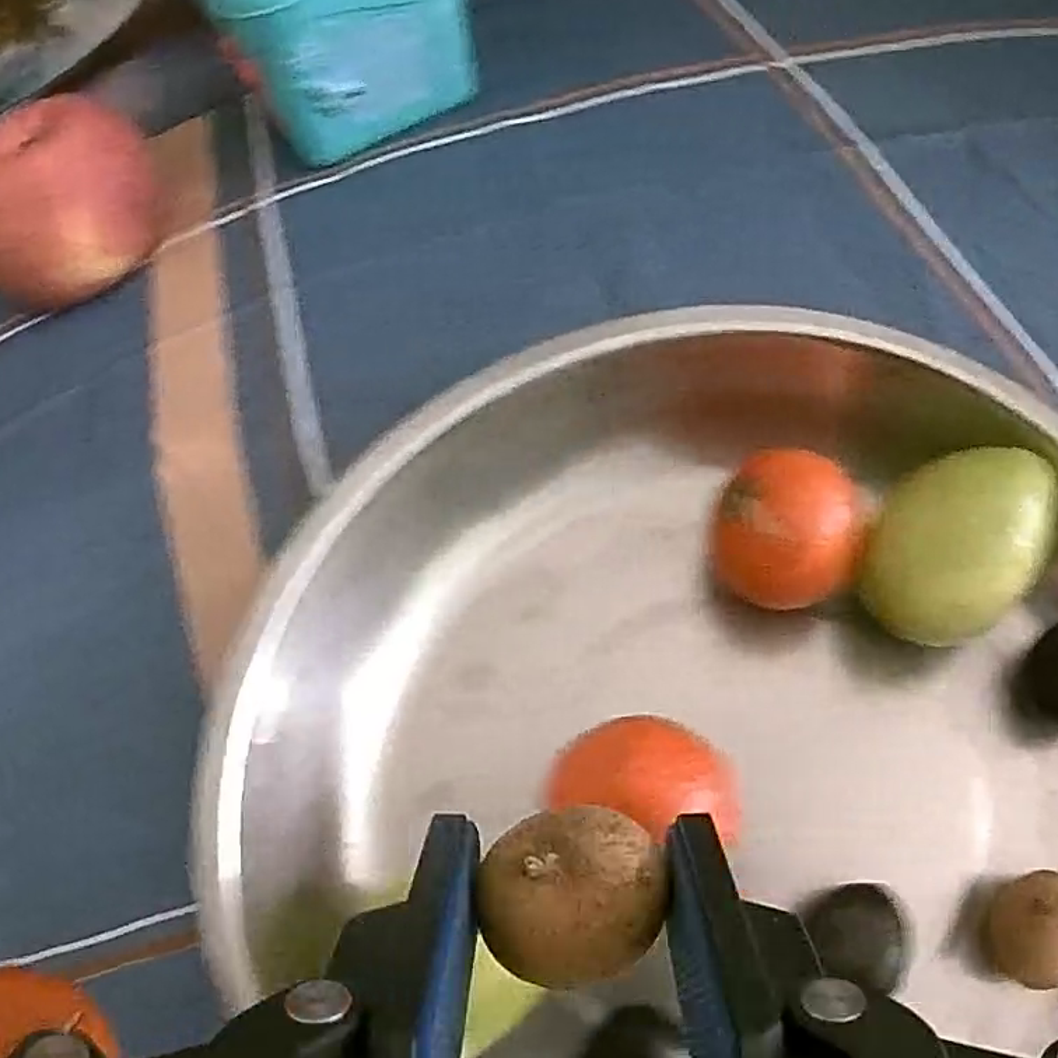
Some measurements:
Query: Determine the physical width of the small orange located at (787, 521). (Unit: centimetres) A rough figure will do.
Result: Approximately 3 cm.
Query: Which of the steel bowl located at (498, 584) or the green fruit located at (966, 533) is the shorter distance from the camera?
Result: The green fruit.
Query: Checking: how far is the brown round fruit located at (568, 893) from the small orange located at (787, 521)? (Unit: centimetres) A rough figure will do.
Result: Approximately 10 cm.
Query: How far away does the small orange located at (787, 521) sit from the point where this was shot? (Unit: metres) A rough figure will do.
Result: Approximately 0.18 m.
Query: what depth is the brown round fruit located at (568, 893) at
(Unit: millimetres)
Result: Approximately 107 mm.
